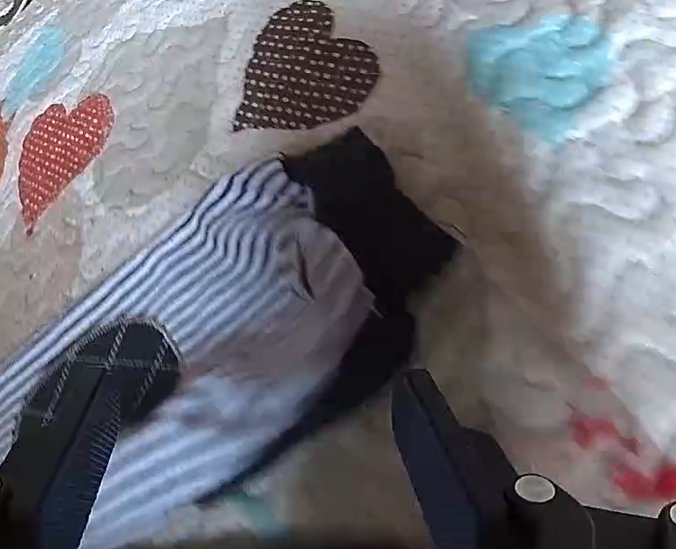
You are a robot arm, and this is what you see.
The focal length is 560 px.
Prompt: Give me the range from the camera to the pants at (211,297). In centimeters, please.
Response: 21.6 centimeters.

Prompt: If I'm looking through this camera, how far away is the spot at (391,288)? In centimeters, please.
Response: 18.6 centimeters.

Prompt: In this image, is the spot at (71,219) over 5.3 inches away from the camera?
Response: Yes.

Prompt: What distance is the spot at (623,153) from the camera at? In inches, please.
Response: 6.4 inches.

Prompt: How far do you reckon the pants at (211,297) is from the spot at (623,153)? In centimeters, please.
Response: 16.1 centimeters.

